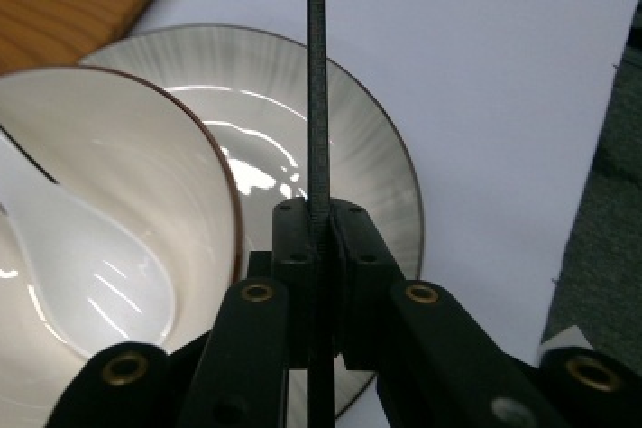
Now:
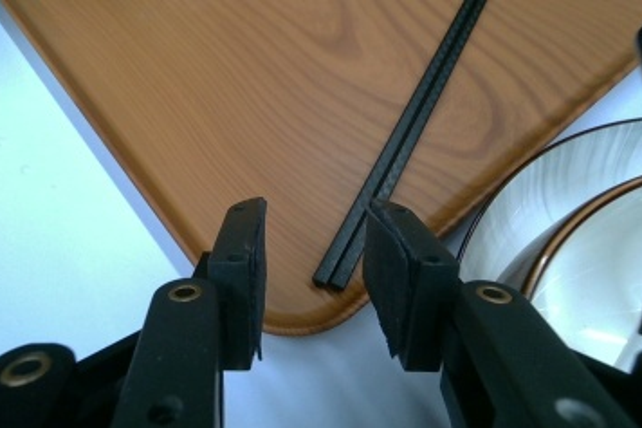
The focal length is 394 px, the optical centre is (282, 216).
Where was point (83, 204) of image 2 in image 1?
out of view
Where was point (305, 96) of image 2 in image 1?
out of view
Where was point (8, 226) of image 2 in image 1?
out of view
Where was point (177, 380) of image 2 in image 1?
on the gripper
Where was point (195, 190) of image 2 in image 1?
out of view
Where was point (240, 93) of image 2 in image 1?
out of view
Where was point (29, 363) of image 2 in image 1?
on the gripper
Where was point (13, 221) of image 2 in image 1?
out of view
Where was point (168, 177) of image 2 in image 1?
out of view
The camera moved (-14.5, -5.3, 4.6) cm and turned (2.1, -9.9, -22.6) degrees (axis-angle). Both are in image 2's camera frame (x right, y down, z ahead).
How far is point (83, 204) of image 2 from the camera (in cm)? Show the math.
In image 1: out of view, so can't triangulate
Depth ≈ 17.3 cm
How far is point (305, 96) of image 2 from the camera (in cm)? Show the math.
In image 1: out of view, so can't triangulate
Depth ≈ 18.4 cm
